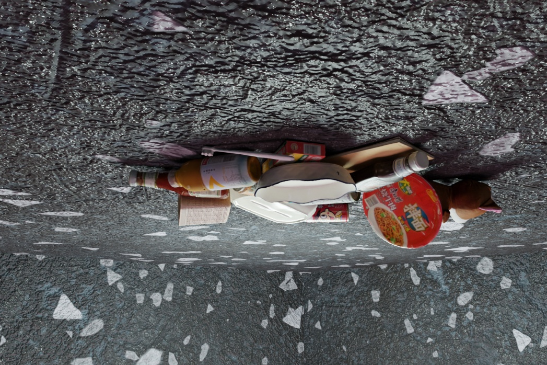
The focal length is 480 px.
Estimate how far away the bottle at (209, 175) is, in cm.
94.6
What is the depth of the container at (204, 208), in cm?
110.2
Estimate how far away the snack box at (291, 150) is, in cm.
93.9
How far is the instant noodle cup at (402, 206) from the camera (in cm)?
107.8
